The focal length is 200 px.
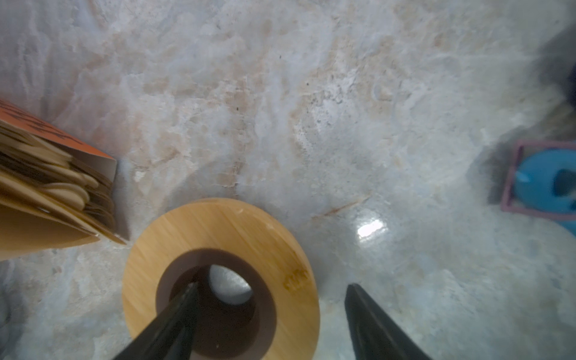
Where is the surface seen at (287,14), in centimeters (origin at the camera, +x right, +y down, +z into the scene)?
(0.8, -8.0, 10.4)

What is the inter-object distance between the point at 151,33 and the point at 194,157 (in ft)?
0.230

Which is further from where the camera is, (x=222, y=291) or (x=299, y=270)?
(x=222, y=291)

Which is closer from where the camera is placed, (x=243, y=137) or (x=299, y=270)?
(x=299, y=270)

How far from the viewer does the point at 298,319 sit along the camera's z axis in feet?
0.310

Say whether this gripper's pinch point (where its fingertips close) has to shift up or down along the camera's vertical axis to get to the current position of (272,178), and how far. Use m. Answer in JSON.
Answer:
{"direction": "up", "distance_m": 0.051}

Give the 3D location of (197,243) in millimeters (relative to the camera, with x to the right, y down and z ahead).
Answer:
(-37, 29, 98)

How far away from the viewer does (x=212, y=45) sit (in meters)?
0.111

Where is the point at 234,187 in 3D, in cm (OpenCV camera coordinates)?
(-2.2, 0.4, 11.8)

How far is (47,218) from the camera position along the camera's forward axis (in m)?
0.112

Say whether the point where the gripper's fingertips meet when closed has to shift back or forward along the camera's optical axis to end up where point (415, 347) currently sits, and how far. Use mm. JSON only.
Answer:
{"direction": "back", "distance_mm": 34}

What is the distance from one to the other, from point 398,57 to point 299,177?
74 mm

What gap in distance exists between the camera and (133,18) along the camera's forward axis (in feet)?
0.378

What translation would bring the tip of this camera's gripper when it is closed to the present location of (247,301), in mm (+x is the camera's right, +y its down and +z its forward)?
(-14, 19, 29)

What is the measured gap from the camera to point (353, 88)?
0.104 m

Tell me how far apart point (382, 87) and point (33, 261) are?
0.820ft

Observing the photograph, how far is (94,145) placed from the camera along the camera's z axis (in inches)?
5.01

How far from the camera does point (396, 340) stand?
0.207 ft

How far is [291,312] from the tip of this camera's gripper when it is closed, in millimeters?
13

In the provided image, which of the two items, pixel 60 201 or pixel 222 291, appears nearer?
pixel 60 201

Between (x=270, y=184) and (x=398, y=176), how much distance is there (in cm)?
6.8

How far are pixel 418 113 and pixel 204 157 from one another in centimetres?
11.6

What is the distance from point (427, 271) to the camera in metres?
0.108

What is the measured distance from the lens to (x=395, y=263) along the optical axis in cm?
11.0

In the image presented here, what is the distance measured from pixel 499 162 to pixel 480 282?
58 millimetres
